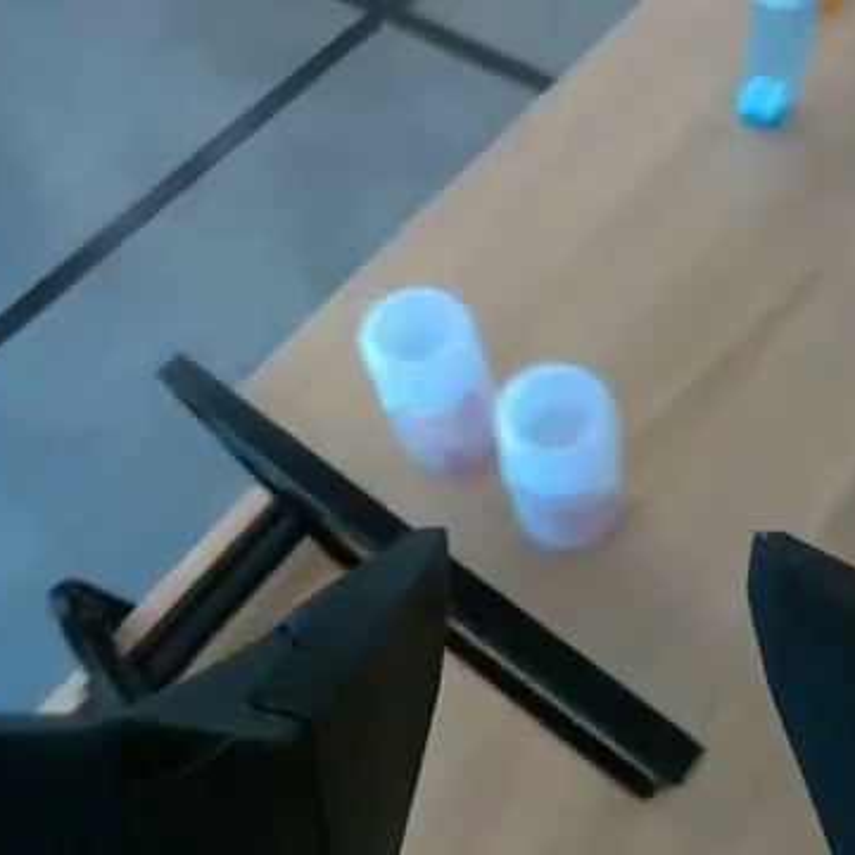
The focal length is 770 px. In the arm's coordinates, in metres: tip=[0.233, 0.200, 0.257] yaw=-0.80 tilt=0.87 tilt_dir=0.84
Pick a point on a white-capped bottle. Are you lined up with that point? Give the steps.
White-capped bottle: at (421, 343)
Spot straight below the gripper: (618, 695)
Offset right in the picture ≈ -0.051 m
Offset up in the picture ≈ 0.093 m
Picture right, in the arm's axes = (cos(yaw), sin(yaw)) = (cos(-0.80), sin(-0.80)) = (0.697, -0.717)
Picture up, in the arm's axes = (-sin(yaw), cos(yaw)) = (0.717, 0.697)
Move = offset right · picture right + offset up · picture up = -0.051 · (0.697, -0.717) + 0.093 · (0.717, 0.697) = (0.031, 0.101) m
Goal = tip + move = (0.233, 0.200) + (0.031, 0.101) = (0.264, 0.301) m
Distance to move = √(0.031² + 0.101²) = 0.106 m
Lined up (within 0.02 m)? 0.106 ≥ 0.02, so no
